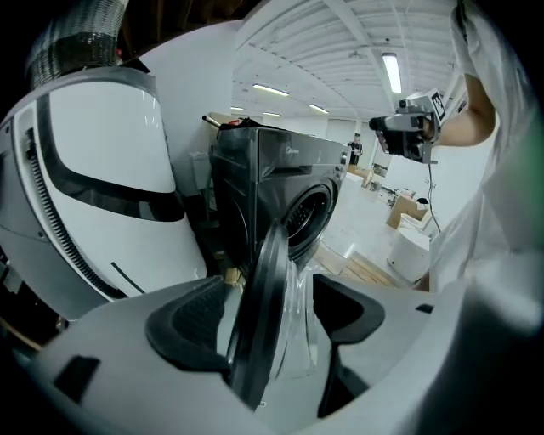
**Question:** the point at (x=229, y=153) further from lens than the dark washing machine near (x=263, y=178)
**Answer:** yes

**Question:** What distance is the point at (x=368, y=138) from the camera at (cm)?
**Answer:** around 438.4 cm

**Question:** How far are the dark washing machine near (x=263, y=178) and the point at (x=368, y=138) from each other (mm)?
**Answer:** around 6864 mm

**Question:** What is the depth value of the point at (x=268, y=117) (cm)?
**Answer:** around 566.3 cm

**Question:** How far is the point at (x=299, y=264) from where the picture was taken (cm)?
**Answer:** around 85.6 cm

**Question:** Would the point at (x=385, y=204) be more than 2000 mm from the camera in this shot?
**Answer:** yes

